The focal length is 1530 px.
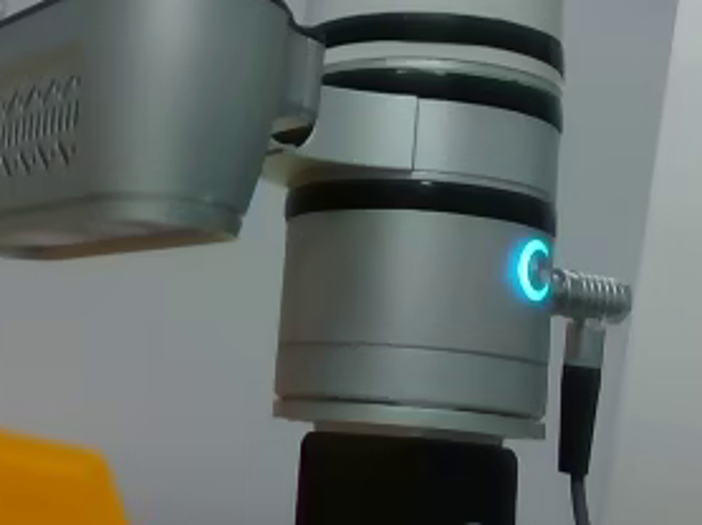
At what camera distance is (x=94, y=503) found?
0.529 m

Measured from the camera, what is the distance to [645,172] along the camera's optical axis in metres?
0.918

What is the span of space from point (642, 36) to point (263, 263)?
259mm

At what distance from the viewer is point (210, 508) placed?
92.2 cm

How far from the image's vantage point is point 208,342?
0.922 metres

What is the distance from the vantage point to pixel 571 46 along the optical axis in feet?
3.004

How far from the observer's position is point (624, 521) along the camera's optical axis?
9.080 ft

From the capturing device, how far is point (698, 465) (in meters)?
2.756

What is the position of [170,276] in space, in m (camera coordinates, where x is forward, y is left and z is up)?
(0.922, 0.109, -0.009)

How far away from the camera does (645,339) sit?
9.005 feet

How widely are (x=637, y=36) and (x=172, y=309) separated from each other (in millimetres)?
318

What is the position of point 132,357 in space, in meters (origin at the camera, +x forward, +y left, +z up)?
(0.924, 0.132, -0.057)

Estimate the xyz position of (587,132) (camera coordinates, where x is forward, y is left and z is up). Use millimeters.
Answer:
(916, -138, 77)

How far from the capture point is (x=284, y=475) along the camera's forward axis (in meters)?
0.921
